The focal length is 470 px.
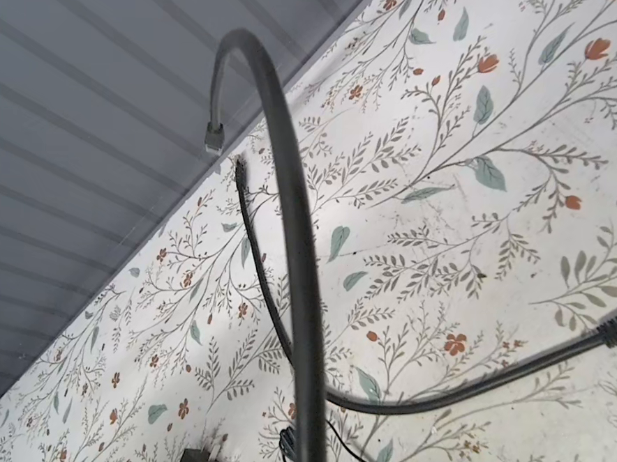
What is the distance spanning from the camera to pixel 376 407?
1.028 ft

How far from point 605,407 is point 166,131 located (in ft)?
1.64

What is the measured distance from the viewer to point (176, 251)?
0.56 meters

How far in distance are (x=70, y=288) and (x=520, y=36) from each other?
642 millimetres

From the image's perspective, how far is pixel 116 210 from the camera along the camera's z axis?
2.036 feet

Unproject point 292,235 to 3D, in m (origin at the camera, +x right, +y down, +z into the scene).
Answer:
(-0.003, 0.001, 0.091)

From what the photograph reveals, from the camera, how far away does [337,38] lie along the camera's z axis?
501mm

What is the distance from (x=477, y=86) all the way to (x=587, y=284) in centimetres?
16.7

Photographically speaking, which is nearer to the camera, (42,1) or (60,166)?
(42,1)

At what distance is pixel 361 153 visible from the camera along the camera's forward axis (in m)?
0.42

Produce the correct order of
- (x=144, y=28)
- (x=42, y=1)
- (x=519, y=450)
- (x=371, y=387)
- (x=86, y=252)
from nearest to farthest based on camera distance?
1. (x=519, y=450)
2. (x=371, y=387)
3. (x=42, y=1)
4. (x=144, y=28)
5. (x=86, y=252)

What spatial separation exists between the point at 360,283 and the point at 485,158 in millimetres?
126

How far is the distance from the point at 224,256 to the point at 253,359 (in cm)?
12.2

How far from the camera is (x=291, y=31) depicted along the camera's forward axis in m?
0.53

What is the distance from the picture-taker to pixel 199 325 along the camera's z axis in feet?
1.58

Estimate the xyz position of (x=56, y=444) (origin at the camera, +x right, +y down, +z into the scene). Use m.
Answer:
(-0.316, 0.252, 0.584)

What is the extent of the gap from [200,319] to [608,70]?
396 millimetres

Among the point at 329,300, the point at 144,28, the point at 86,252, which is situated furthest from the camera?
the point at 86,252

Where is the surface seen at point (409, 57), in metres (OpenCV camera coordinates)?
(0.089, -0.143, 0.421)

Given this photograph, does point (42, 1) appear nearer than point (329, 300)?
No

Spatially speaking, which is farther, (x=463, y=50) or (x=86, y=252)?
(x=86, y=252)

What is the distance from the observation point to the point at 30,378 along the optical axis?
701 millimetres

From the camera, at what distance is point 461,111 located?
0.36m
